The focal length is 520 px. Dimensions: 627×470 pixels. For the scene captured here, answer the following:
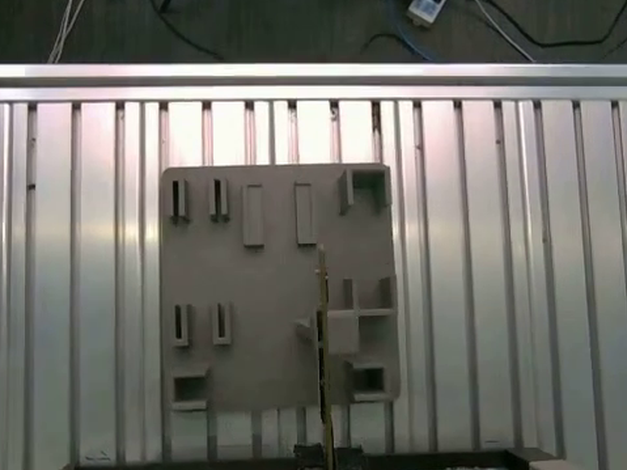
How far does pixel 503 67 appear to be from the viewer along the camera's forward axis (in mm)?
519

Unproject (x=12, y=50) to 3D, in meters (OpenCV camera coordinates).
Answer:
(-0.775, -0.475, 1.331)

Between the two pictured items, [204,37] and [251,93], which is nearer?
[251,93]

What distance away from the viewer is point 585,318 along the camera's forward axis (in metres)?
0.489

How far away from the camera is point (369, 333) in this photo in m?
0.462

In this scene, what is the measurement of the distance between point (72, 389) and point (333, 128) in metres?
0.335

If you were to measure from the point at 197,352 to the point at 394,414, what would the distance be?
0.606 ft

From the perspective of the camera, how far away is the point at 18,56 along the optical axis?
1.329 meters

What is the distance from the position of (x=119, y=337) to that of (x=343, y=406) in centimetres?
20.9

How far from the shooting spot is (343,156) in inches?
19.37

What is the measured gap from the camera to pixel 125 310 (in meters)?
0.451

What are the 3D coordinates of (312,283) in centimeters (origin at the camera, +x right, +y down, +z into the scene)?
(-0.1, 4.4, 46.2)

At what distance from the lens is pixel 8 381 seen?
0.433m

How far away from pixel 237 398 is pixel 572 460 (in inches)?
12.25

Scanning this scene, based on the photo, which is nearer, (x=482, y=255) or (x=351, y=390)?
(x=351, y=390)

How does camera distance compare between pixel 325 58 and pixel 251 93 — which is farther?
pixel 325 58

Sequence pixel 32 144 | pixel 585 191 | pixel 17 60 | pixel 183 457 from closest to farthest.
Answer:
pixel 183 457 < pixel 32 144 < pixel 585 191 < pixel 17 60

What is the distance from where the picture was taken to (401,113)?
50.3 centimetres

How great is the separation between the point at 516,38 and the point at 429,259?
1.210 m

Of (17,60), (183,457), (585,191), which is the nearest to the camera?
(183,457)

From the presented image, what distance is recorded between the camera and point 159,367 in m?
0.445

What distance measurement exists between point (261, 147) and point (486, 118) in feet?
0.714

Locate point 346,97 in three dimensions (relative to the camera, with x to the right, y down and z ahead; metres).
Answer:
(0.030, -0.129, 0.501)
